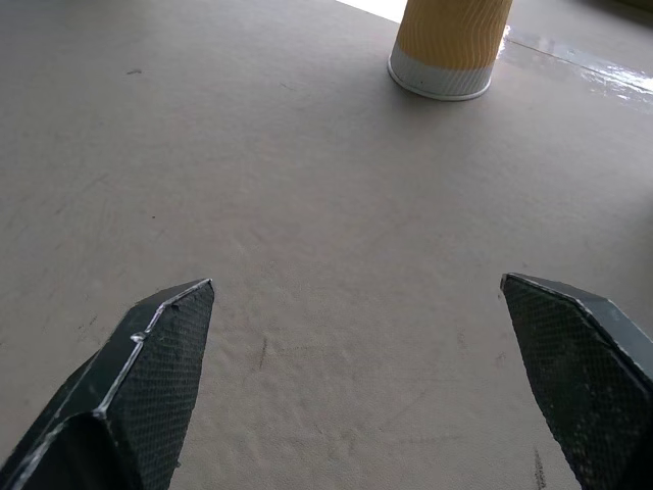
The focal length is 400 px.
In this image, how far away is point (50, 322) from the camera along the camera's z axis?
0.142m

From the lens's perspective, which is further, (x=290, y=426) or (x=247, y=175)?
(x=247, y=175)

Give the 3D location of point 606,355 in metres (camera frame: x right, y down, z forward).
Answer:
(0.046, 0.018, 0.064)

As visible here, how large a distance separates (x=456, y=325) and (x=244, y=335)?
0.079m

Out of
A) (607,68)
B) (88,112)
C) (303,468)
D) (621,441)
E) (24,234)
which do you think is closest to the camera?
(621,441)

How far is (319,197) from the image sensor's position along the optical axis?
188mm

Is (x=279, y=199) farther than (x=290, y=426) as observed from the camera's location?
Yes

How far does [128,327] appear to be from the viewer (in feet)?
0.234

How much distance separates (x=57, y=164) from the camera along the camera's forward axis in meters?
0.192

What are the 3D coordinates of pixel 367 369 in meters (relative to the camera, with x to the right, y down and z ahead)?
(0.016, 0.043, 0.139)

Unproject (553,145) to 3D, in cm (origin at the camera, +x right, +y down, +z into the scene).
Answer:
(12.9, -5.6, 22.3)

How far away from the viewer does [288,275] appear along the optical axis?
0.530 ft

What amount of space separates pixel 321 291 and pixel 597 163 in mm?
171

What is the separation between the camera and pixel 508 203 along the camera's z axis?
0.193m

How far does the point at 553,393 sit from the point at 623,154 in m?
0.204

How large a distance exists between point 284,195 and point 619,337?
145 millimetres

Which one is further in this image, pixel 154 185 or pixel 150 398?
pixel 154 185

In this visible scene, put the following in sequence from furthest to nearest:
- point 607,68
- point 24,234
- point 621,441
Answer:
point 607,68, point 24,234, point 621,441

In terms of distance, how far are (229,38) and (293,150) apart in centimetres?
12.6

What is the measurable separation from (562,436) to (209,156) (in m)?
0.180

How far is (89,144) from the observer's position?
20.2 cm

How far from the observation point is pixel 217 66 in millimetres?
252

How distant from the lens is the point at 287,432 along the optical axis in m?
0.125
